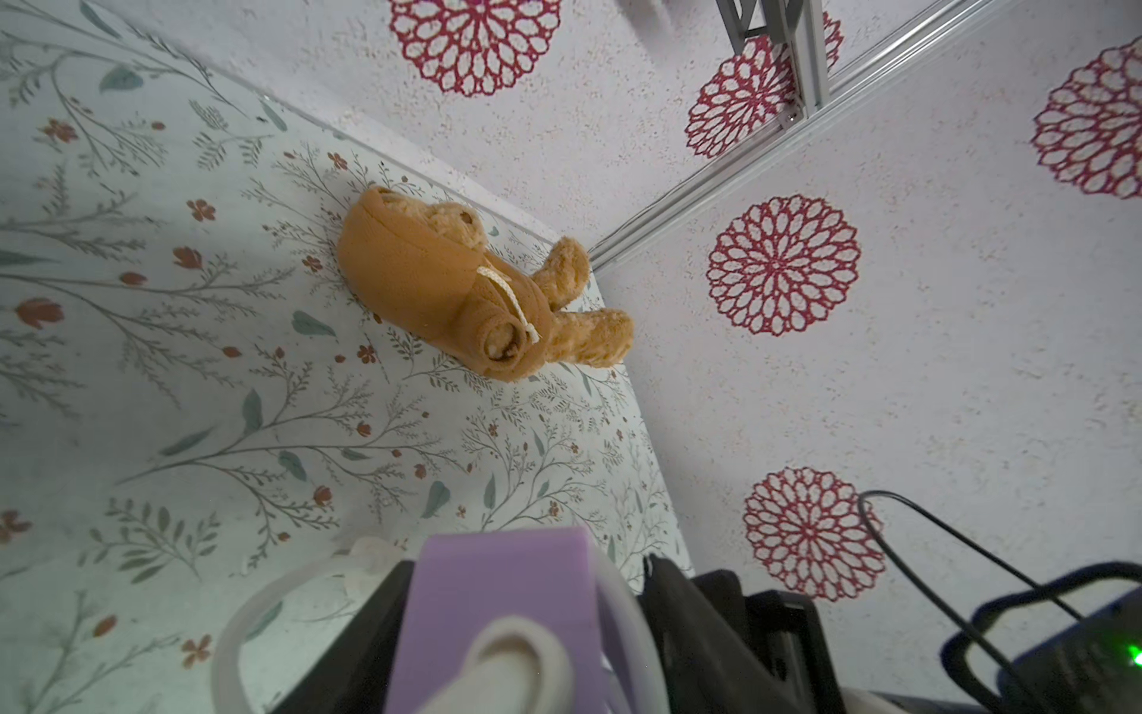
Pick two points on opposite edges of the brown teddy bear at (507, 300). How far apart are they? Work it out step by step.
True size ≈ 29.6 cm
Endpoints: (338, 249), (632, 339)
Size in pixels = √((632 - 338)² + (339 - 249)²) = 307 px
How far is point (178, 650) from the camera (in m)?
0.188
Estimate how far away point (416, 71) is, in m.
0.413
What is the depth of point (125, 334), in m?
0.217
